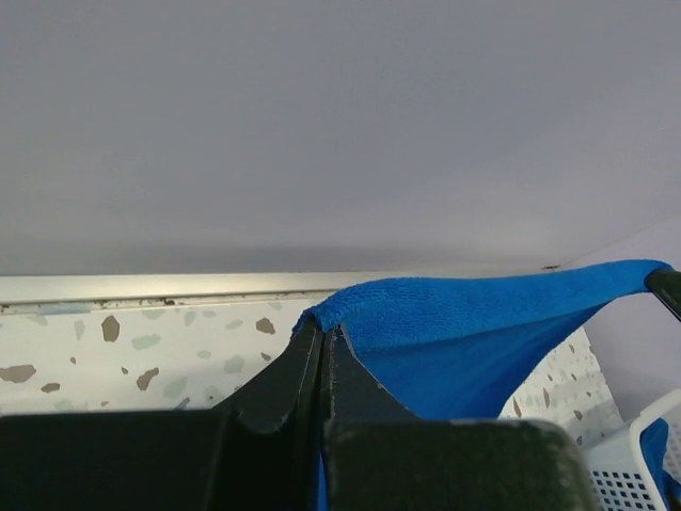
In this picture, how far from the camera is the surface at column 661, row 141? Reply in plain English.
In camera coordinates, the surface at column 661, row 141 has a depth of 36.6cm.
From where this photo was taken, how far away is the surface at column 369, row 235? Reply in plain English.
The surface at column 369, row 235 sits 41.0cm from the camera.
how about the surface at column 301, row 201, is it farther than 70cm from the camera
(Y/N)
N
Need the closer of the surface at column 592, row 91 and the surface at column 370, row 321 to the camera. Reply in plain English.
Out of the surface at column 592, row 91 and the surface at column 370, row 321, closest to the camera is the surface at column 370, row 321.
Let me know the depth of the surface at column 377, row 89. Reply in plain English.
The camera is separated from the surface at column 377, row 89 by 22.4cm.
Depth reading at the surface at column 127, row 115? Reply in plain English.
The camera sees the surface at column 127, row 115 at a depth of 20.2cm.
